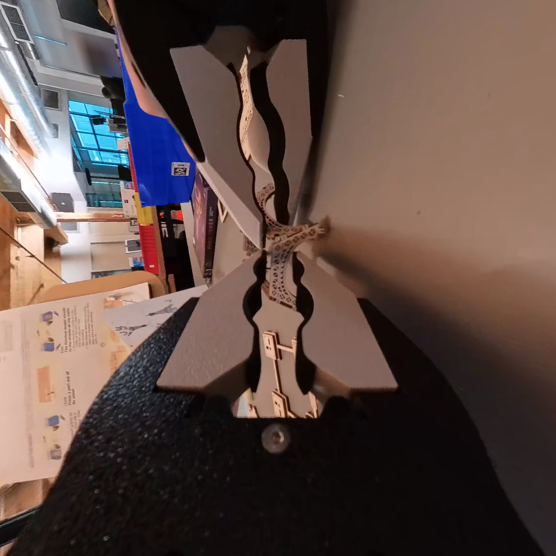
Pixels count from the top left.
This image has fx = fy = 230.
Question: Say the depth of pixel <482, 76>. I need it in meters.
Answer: Approximately 0.072m

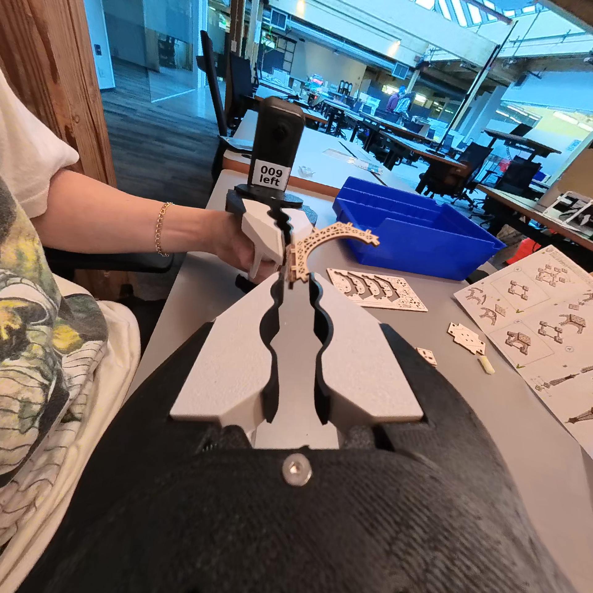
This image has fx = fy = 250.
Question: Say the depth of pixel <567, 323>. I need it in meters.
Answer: Approximately 0.357m

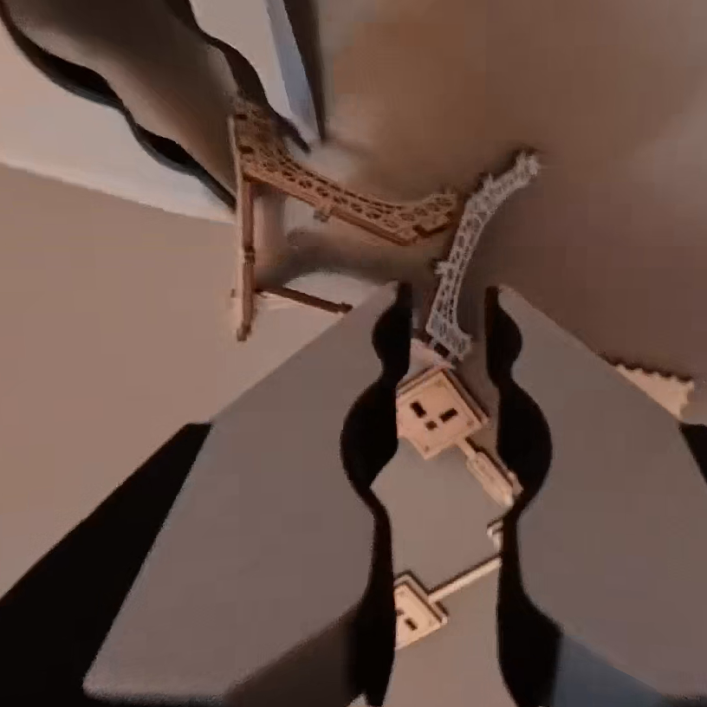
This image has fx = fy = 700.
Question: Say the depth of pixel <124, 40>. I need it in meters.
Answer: Approximately 0.194m

